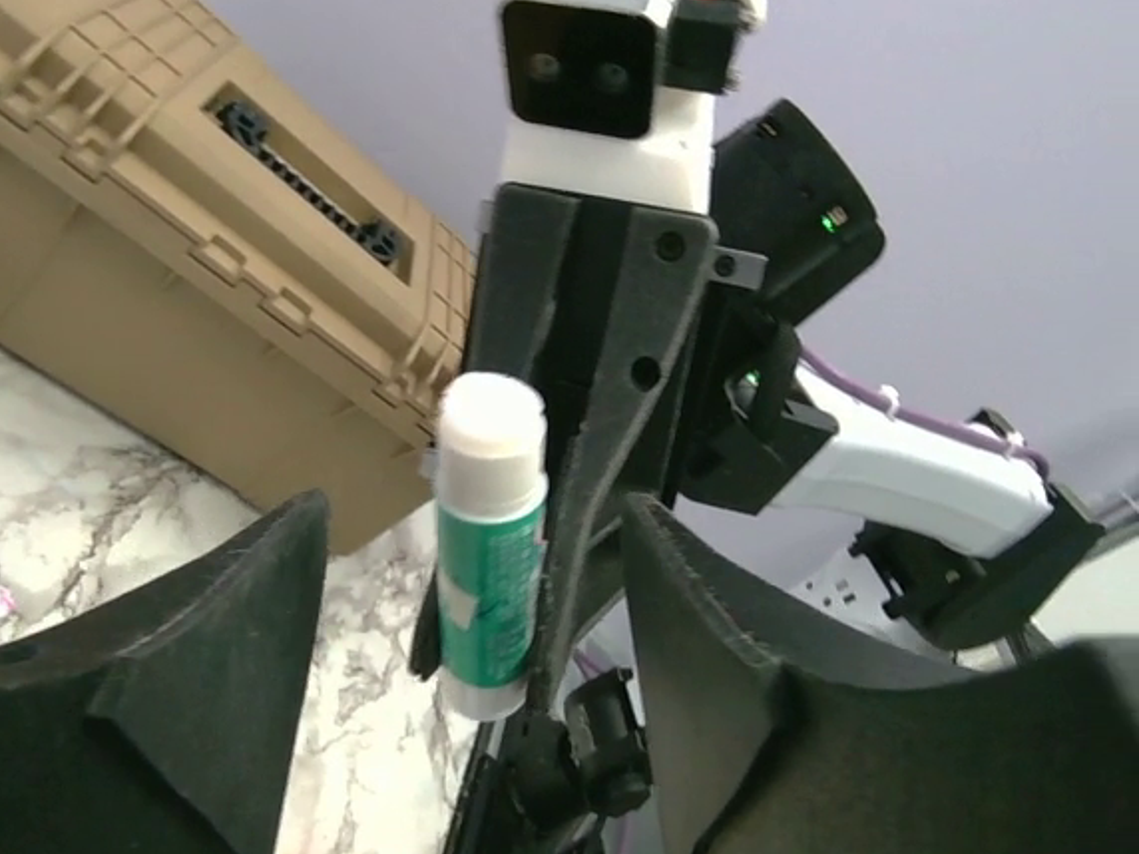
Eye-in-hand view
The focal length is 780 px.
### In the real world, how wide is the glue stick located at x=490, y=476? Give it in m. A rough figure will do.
approximately 0.02 metres

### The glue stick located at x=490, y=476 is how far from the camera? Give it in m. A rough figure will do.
approximately 0.13 metres

